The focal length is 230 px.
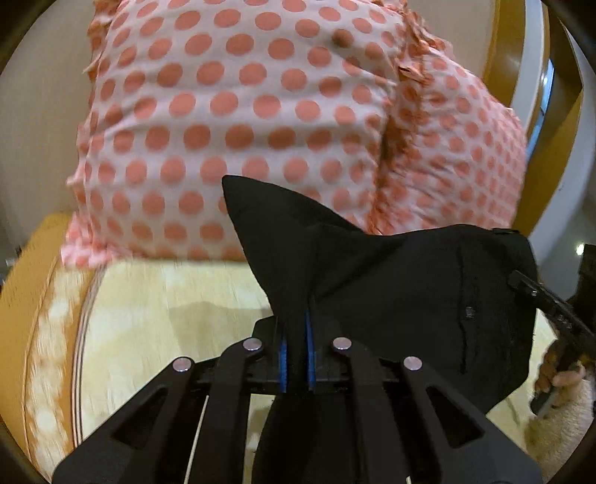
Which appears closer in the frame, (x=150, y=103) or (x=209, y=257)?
(x=150, y=103)

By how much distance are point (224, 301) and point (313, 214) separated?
15.8 cm

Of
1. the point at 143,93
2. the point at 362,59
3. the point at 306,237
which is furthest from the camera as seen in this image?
the point at 362,59

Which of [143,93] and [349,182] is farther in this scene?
[349,182]

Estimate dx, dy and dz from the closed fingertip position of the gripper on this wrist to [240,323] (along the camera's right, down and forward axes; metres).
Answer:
(-0.062, 0.053, 0.105)

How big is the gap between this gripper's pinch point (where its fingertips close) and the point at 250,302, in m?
0.14

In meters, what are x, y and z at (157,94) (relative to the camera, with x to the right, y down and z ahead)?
(-0.149, -0.159, 0.172)

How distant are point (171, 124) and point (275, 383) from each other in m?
0.24

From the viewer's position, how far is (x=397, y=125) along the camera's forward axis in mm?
325

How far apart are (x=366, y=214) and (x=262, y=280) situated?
243 millimetres

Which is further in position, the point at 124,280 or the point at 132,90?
the point at 124,280

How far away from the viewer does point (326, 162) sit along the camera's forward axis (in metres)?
0.26

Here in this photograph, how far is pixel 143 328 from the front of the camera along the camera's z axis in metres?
0.20

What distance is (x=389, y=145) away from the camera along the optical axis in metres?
0.37

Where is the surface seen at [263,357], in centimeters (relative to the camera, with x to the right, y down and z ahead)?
(-1.3, 4.3, 7.8)

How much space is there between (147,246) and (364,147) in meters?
0.31

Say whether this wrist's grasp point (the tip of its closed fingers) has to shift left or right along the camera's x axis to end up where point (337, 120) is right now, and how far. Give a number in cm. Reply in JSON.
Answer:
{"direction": "right", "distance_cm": 4.7}

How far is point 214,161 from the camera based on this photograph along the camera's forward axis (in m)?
0.22

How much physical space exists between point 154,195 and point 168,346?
16.3 cm

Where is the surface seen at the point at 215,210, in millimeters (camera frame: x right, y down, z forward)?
(-92, -36, 246)

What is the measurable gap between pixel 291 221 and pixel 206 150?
141 millimetres

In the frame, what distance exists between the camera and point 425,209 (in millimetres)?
340

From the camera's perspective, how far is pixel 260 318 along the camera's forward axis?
0.810 ft

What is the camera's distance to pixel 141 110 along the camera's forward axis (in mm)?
174

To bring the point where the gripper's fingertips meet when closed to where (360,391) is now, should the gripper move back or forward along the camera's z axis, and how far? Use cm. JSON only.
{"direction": "back", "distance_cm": 7.6}

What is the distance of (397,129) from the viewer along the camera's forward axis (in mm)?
332

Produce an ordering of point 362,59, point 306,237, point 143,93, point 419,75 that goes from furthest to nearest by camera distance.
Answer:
1. point 419,75
2. point 362,59
3. point 143,93
4. point 306,237
